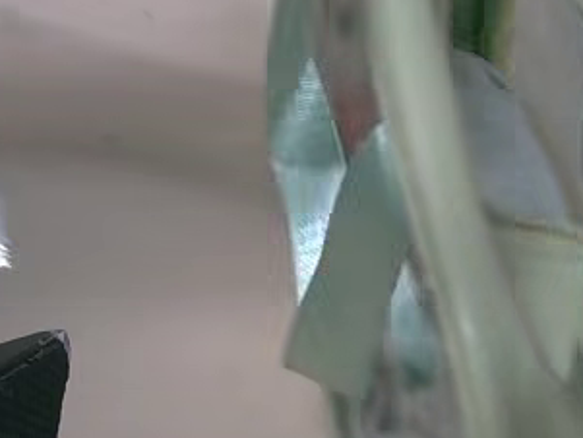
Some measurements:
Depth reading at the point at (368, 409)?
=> I'd say 19.3 cm.
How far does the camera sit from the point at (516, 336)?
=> Depth: 10.7 cm.
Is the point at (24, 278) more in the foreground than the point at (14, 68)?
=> Yes
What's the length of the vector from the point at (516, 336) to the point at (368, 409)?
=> That's roughly 9.3 cm.
